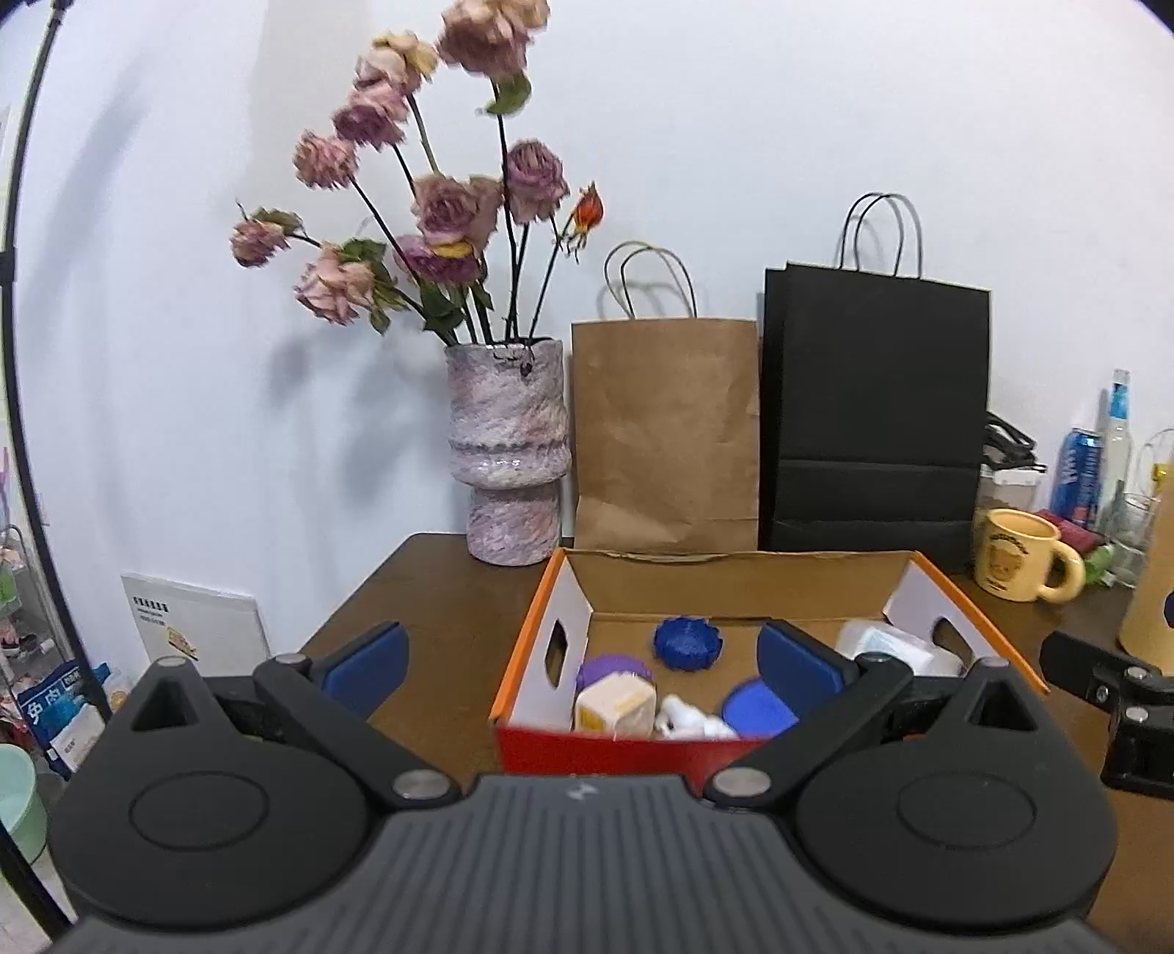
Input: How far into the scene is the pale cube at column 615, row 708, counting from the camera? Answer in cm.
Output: around 31.2 centimetres
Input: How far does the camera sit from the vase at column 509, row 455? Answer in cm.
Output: around 55.3 centimetres
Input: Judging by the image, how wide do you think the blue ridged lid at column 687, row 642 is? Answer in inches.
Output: around 2.3 inches
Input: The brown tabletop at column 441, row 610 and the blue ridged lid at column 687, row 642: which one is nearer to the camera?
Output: the blue ridged lid
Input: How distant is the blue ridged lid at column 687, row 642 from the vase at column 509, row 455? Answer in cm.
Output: around 26.1 centimetres
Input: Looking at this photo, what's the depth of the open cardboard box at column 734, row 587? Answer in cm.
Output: around 46.8 centimetres
